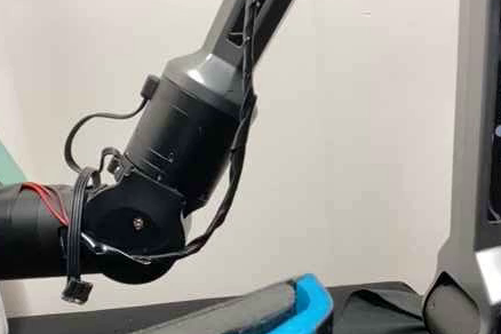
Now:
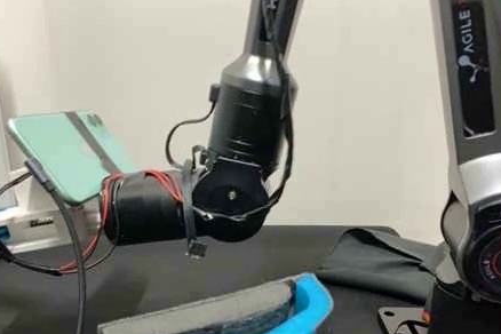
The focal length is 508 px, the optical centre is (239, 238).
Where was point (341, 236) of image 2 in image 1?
[348, 298]
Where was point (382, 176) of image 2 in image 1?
[386, 229]
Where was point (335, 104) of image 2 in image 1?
[326, 161]
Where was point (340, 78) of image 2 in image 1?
[327, 134]
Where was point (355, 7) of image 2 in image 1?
[334, 62]
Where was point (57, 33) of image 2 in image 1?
[36, 122]
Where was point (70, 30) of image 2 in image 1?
[48, 118]
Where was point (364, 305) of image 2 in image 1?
out of view
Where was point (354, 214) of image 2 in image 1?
[361, 271]
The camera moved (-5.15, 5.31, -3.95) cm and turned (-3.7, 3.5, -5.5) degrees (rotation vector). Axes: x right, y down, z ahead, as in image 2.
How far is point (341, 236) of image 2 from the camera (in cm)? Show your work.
In image 1: (348, 298)
Lens distortion: small
Without the rotation = (348, 298) rotated by (3.7, -3.5, 5.5) degrees = (311, 273)
Parallax in y = 273 - 236 = 37 px
Pixels from centre = 273 - 238 = 35 px
Depth = (focal length * move down - pixels from centre * move ahead) / parallax = (508 * 5.31 - 35 * (-3.95)) / 37 = (2697.48 - (-138.25)) / 37 = 2835.73 / 37 = 76.6 cm
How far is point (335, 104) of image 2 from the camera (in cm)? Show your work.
In image 1: (326, 161)
Lens distortion: small
Without the rotation = (326, 161) rotated by (3.7, -3.5, 5.5) degrees = (304, 135)
Parallax in x = 304 - 335 = -31 px
Pixels from centre = 304 - 239 = 65 px
Depth = (focal length * move right - pixels from centre * move ahead) / parallax = (508 * (-5.15) - 65 * (-3.95)) / (-31) = (-2616.2 - (-256.75)) / (-31) = -2359.45 / (-31) = 76.1 cm
